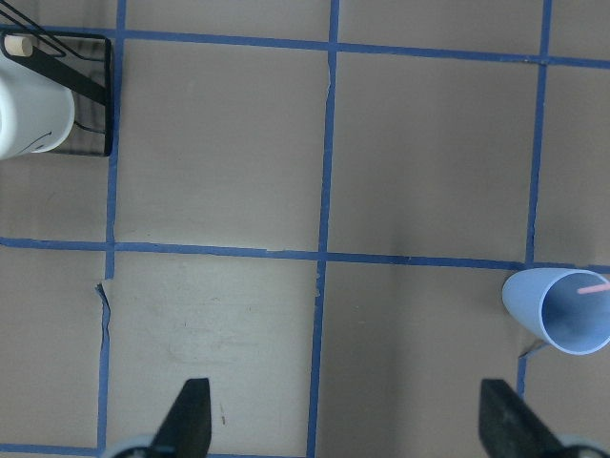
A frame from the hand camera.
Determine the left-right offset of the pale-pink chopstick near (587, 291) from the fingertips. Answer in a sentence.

The lateral shift required before the jaws line up with the pale-pink chopstick near (587, 291) is 27.1 centimetres right.

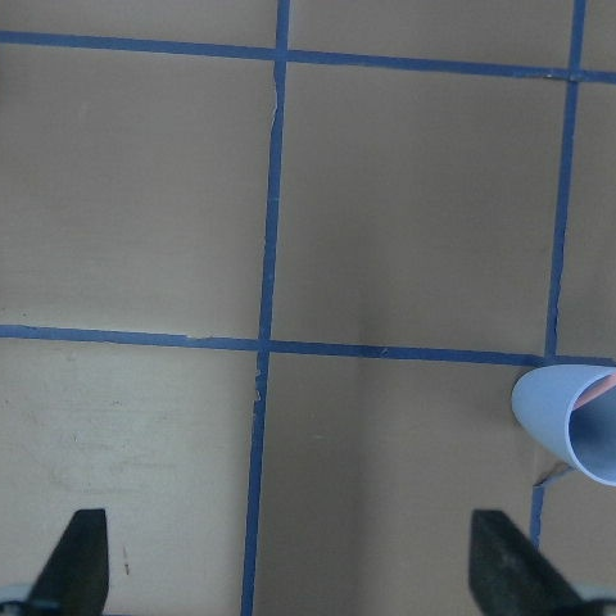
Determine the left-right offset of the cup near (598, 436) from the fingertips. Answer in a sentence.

The lateral shift required before the jaws line up with the cup near (598, 436) is 26.9 centimetres right.

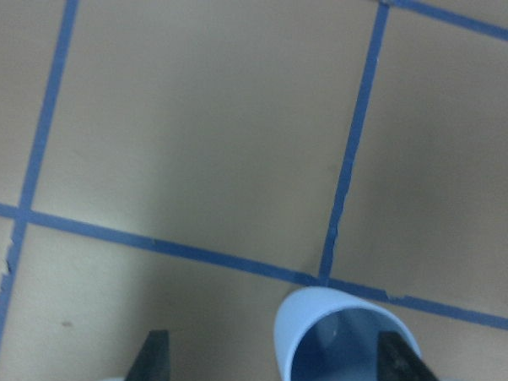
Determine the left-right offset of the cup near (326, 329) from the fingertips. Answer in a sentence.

The lateral shift required before the jaws line up with the cup near (326, 329) is 6.3 centimetres right.

